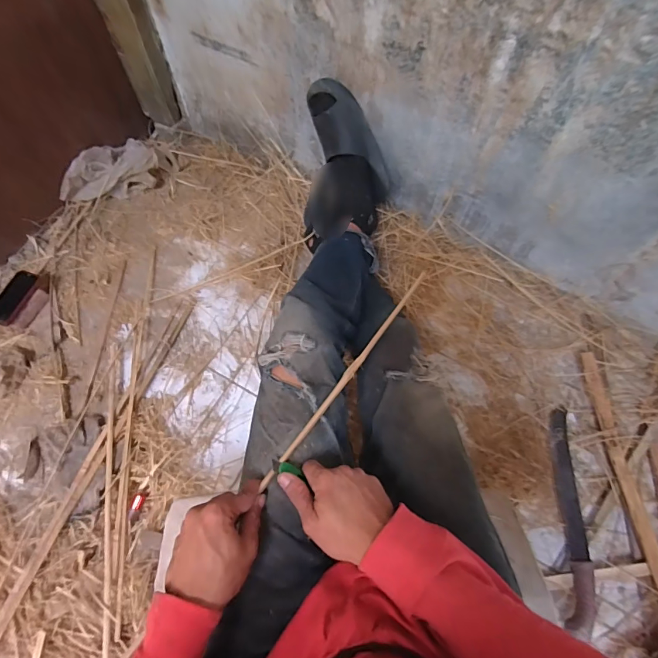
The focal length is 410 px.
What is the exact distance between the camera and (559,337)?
0.969m

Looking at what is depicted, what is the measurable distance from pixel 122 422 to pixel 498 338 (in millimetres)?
847

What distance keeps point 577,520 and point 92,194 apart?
4.603 feet

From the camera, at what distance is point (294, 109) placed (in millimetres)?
991

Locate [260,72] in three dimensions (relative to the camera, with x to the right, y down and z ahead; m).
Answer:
(-0.162, -0.609, 0.966)

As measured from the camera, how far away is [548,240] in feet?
3.035

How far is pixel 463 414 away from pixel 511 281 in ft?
1.121

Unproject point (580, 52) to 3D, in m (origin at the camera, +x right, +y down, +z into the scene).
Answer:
(0.389, -0.428, 0.629)

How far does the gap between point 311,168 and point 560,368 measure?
81.0cm

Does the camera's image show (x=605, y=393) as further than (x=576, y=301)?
No

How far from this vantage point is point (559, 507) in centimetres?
79.6

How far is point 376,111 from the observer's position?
88.8 cm

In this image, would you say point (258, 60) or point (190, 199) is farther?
point (190, 199)

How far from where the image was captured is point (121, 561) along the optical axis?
0.738m

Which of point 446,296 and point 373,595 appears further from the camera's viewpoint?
point 446,296

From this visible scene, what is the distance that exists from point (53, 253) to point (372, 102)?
876 mm

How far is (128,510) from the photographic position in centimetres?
78.0

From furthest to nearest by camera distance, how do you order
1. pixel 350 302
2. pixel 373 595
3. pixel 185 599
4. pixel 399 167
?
pixel 399 167
pixel 350 302
pixel 373 595
pixel 185 599

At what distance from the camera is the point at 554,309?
96.6 centimetres

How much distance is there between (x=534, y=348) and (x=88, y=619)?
3.375 feet

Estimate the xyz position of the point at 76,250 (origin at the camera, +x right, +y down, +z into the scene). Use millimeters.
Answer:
(-655, -205, 1055)

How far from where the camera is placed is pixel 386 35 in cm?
75.1

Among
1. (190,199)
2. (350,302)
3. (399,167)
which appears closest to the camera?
(350,302)
